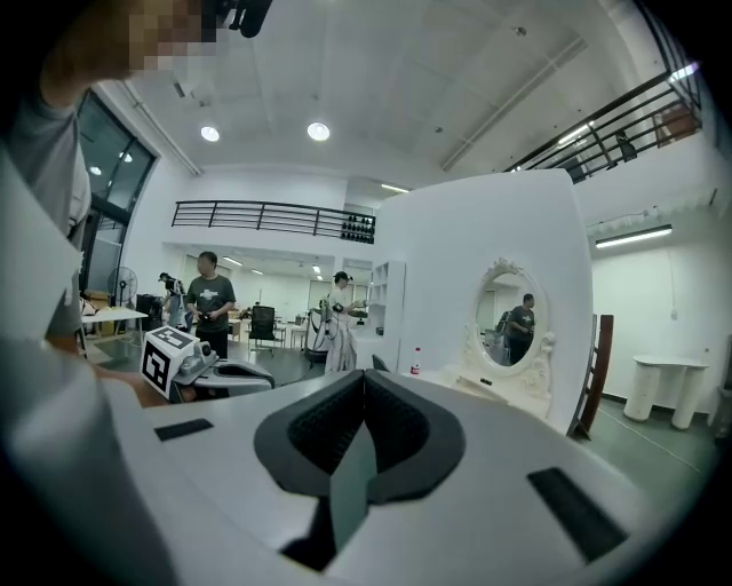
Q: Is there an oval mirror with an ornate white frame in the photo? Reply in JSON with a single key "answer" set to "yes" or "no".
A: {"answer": "yes"}
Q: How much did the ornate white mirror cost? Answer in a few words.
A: Can't tell from the photo.
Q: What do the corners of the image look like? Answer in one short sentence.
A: The corners are dark, as is common with a fisheye lens.
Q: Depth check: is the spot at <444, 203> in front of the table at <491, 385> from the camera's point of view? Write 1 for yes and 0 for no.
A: 0
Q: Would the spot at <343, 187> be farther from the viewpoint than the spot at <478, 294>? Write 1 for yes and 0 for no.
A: 1
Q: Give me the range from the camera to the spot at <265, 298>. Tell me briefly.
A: Close to 17.7 ft.
